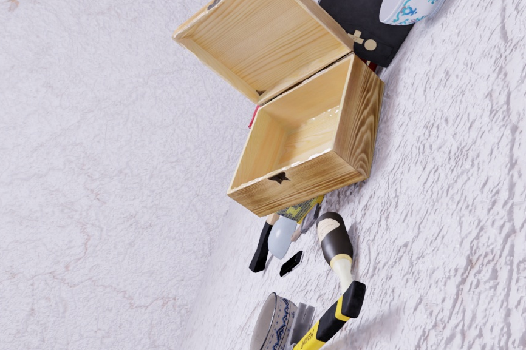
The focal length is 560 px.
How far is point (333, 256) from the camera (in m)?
0.798
